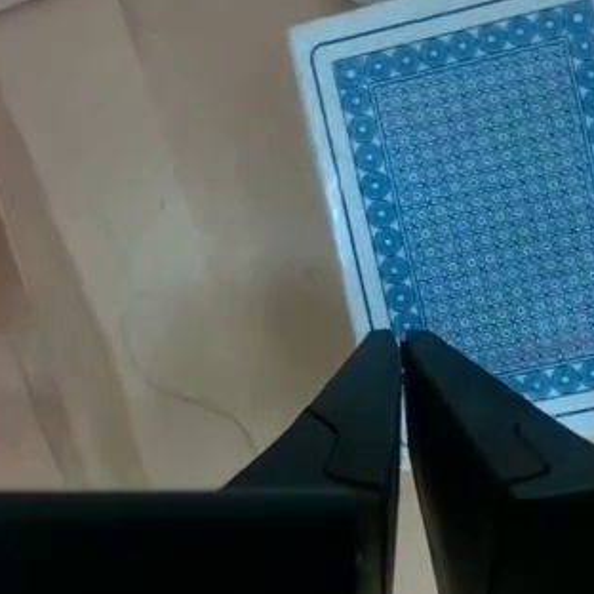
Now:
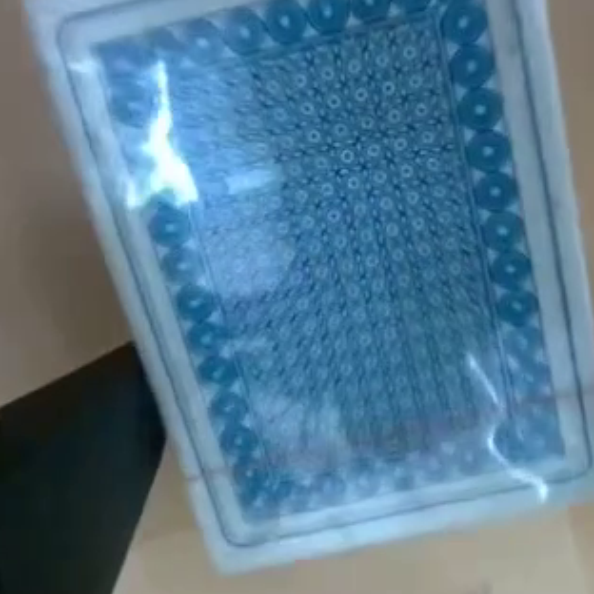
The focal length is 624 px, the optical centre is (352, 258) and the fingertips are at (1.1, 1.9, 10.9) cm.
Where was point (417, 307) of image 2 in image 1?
[551, 247]
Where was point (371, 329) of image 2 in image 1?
[517, 265]
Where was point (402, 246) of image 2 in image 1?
[541, 201]
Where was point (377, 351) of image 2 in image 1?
[522, 282]
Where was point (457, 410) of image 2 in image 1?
[584, 333]
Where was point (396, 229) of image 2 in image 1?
[537, 188]
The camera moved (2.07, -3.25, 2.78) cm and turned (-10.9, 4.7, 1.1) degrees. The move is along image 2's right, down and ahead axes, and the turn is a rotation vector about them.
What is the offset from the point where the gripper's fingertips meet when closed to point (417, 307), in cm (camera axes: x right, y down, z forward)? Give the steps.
Match in image 1: (551, 247)
Lens distortion: small
Corrected for the turn = (551, 247) rotated by (10.9, -4.7, -1.1) degrees = (498, 125)
Shift in y = 125 - 307 = -182 px
Pixels from centre = 125 - 258 = -133 px
Depth = (focal length · move down - pixels from centre · move ahead) / shift = (624 · (-3.25) - (-133) · 2.78) / (-182) = (-2028 - (-369.74)) / (-182) = -1658.26 / (-182) = 9.1 cm
Right of the camera = (x - centre x) · depth / focal length = (417 - 352) · 9.1 / 624 = 0.9 cm
Down from the camera = (y - centre y) · depth / focal length = (307 - 258) · 9.1 / 624 = 0.7 cm
Offset = (right, down, depth) - fingertips = (0.9, 0.7, 9.1) - (1.1, 1.9, 10.9) = (-0.2, -1.2, -1.8) cm
Between the fingers? maybe
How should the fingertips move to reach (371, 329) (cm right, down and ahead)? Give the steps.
Match in image 1: (517, 265)
Lens distortion: small
Corrected for the turn = (517, 265) rotated by (10.9, -4.7, -1.1) degrees = (464, 143)
Shift in y = 143 - 329 = -186 px
Pixels from centre = 143 - 258 = -115 px
Depth = (focal length · move down - pixels from centre · move ahead) / shift = (624 · (-3.25) - (-115) · 2.78) / (-186) = (-2028 - (-319.7)) / (-186) = -1708.3 / (-186) = 9.2 cm
Right of the camera = (x - centre x) · depth / focal length = (371 - 352) · 9.2 / 624 = 0.3 cm
Down from the camera = (y - centre y) · depth / focal length = (329 - 258) · 9.2 / 624 = 1.0 cm
Offset = (right, down, depth) - fingertips = (0.3, 1.0, 9.2) - (1.1, 1.9, 10.9) = (-0.8, -0.9, -1.7) cm
Between the fingers? maybe
